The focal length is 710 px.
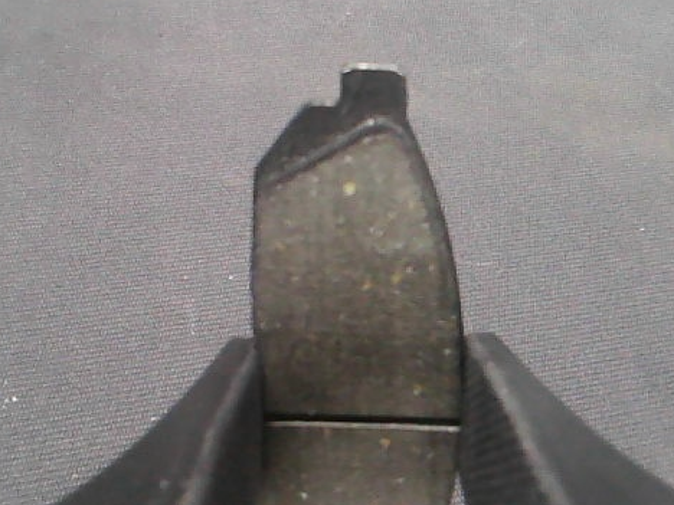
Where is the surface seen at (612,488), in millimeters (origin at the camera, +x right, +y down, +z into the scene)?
(28, 24, 75)

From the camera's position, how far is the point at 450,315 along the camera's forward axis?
4.37 inches

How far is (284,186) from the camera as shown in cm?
10.9

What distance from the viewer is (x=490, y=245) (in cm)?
36.0

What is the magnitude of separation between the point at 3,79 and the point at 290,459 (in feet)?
1.140

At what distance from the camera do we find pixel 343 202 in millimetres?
108

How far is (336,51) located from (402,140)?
332mm

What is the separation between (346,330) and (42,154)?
303 millimetres

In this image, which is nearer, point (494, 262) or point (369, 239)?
point (369, 239)

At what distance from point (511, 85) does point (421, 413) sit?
1.118 ft

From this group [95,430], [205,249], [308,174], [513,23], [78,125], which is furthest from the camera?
[513,23]

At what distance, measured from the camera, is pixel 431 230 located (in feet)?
0.356

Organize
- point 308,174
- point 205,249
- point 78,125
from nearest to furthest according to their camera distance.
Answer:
point 308,174
point 205,249
point 78,125

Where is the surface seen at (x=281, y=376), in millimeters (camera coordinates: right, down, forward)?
(-9, 19, 113)

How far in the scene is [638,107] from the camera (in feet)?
1.366

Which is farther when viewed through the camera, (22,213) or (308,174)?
(22,213)

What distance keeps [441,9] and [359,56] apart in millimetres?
72

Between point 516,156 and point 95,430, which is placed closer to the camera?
point 95,430

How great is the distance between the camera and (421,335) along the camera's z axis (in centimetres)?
11.1

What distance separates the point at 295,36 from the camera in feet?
1.391

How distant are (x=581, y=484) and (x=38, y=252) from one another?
312mm

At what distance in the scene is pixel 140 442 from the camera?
0.285 ft

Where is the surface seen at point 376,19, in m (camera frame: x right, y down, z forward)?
(0.025, -0.146, 0.437)
